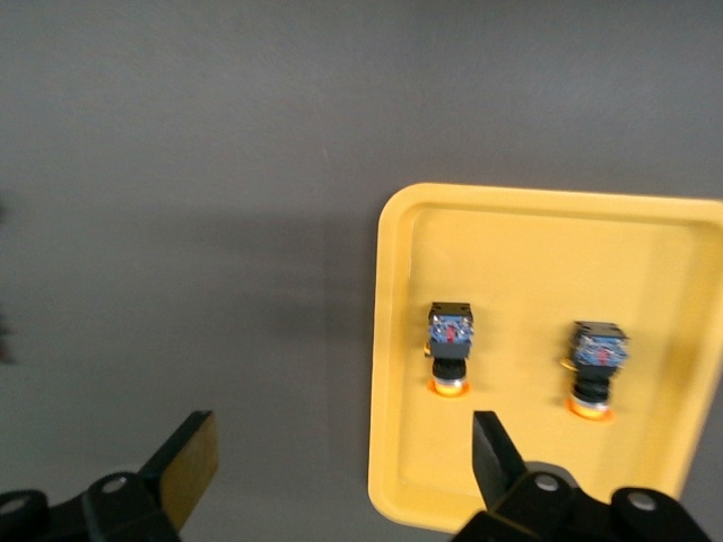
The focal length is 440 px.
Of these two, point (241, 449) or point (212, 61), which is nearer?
point (212, 61)

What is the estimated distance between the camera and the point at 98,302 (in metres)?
0.454

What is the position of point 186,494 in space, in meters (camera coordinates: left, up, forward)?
(0.052, -0.065, 0.127)

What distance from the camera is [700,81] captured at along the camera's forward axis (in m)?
0.300

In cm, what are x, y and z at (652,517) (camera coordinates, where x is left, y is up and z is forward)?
(-6.0, -5.1, 9.0)

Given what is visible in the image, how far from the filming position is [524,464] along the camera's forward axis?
11.5 cm

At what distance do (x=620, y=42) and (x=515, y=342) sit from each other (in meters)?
0.240

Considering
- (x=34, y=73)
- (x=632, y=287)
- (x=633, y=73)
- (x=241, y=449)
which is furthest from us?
(x=241, y=449)

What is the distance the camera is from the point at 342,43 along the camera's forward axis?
1.097ft

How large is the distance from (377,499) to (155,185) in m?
0.369

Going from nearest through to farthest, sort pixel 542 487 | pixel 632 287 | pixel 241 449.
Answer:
pixel 542 487 → pixel 632 287 → pixel 241 449

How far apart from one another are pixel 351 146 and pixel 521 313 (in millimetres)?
200

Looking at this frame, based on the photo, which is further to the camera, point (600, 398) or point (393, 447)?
point (393, 447)

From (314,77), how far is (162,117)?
0.469 ft

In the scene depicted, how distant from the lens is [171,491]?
0.118 meters

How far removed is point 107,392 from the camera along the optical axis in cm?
49.1

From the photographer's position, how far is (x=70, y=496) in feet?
1.829

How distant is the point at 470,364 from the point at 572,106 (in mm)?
226

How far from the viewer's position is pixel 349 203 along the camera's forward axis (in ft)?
1.221

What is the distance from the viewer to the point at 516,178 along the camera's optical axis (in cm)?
34.1

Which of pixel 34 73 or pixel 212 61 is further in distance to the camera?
pixel 34 73

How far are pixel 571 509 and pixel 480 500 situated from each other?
0.388m

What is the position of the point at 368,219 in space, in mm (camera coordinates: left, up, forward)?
(-4, 45, 373)
